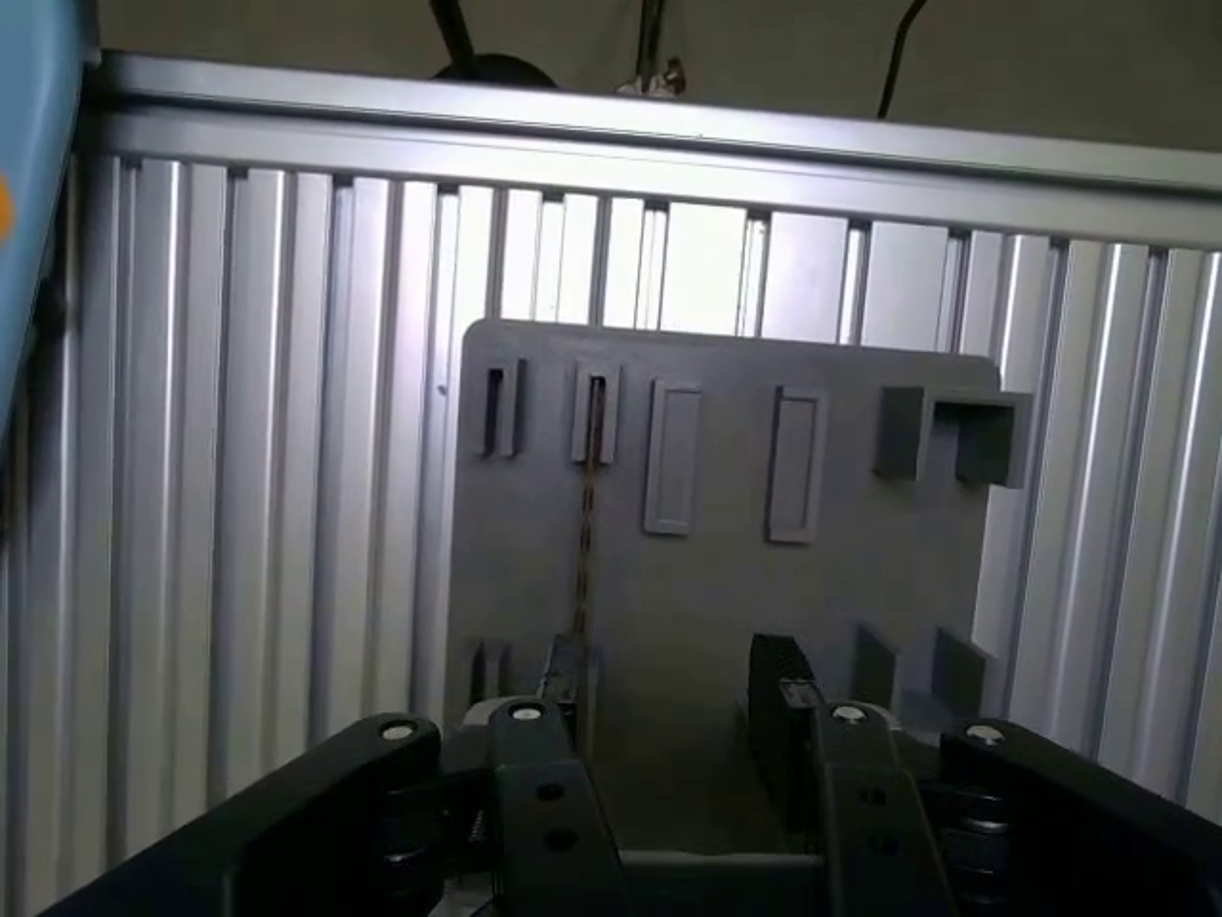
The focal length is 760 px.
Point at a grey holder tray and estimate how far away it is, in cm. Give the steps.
Location: (791, 488)
Edge pixels: (453, 575), (973, 613)
Size in pixels = sqrt((973 - 453)^2 + (613 - 575)^2) = 521 px
Physical size ≈ 20.5 cm
Distance = focal length * physical size / size in pixels = 760 * 20.5 / 521 = 29.9 cm
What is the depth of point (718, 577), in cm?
29.2
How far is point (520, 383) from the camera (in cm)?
28.2
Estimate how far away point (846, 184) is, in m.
0.29
